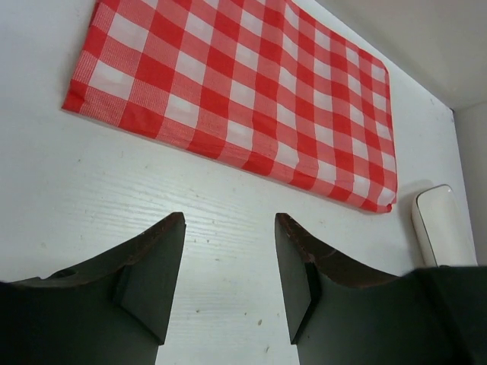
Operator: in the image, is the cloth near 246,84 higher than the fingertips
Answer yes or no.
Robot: Yes.
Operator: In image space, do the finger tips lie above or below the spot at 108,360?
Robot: In the photo, the finger tips are above the spot at 108,360.
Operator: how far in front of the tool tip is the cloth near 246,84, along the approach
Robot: I'd say 228 millimetres.
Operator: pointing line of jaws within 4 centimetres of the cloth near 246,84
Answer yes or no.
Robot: No.
